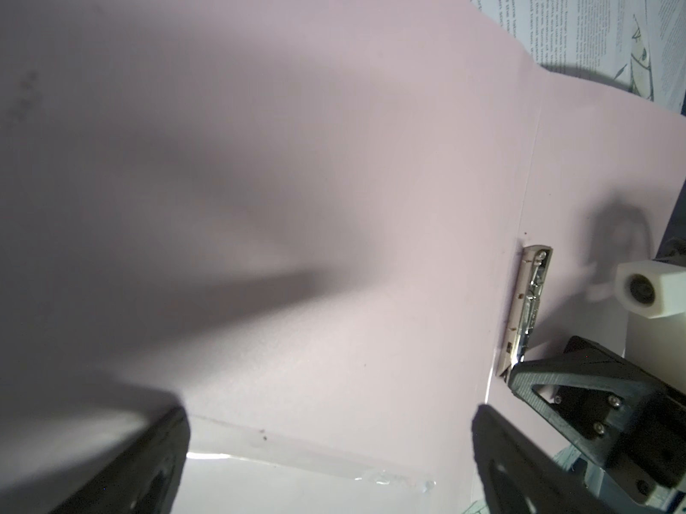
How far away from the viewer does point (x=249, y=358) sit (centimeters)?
~10.5 centimeters
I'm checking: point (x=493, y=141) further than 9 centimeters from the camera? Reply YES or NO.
YES
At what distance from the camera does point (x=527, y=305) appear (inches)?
~8.3 inches
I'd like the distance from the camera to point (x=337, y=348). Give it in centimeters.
~12.7 centimeters
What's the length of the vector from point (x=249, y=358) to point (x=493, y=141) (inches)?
~6.5 inches
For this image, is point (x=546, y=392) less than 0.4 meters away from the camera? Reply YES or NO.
YES
